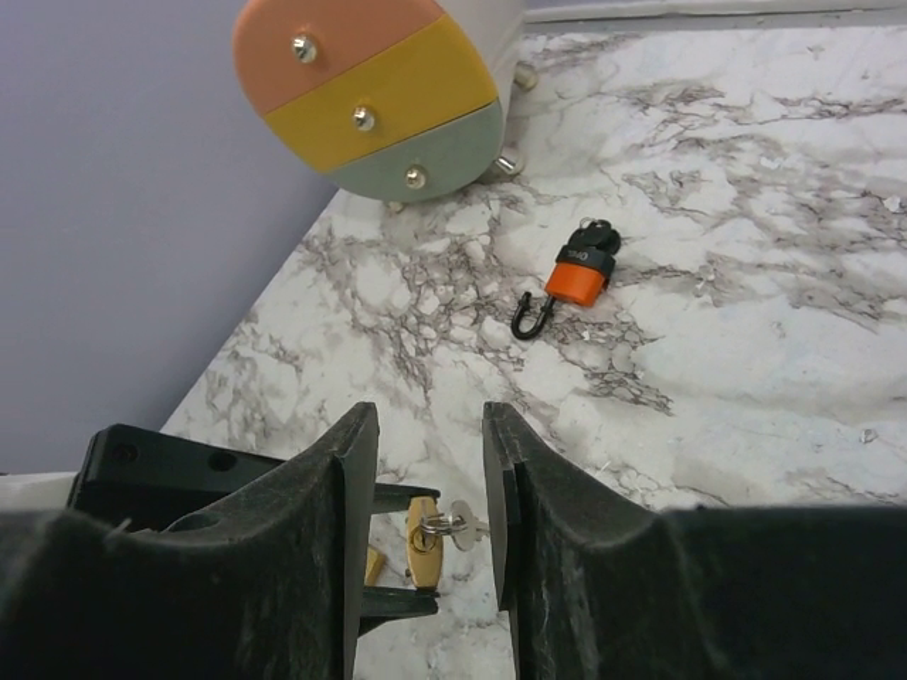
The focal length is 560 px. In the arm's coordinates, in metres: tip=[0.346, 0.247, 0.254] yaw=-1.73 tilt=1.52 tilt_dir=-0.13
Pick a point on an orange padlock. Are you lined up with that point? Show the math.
Orange padlock: pixel (584, 268)
Spot straight below the gripper: (671, 581)
Error right in the image ≈ -0.004 m
Error up in the image ≈ 0.221 m
Image right, in the arm's axes = (cos(yaw), sin(yaw)) = (cos(-1.73), sin(-1.73)) = (-0.159, -0.987)
Image up, in the arm's axes = (-sin(yaw), cos(yaw)) = (0.987, -0.159)
Move = error right × image right + error up × image up = -0.004 × (-0.159, -0.987) + 0.221 × (0.987, -0.159) = (0.219, -0.031) m
New position = tip + move = (0.346, 0.247) + (0.219, -0.031) = (0.565, 0.216) m
Length of the move = √(0.219² + (-0.031)²) = 0.221 m
Lined up (within 0.02 m)? 0.221 ≥ 0.02, so no
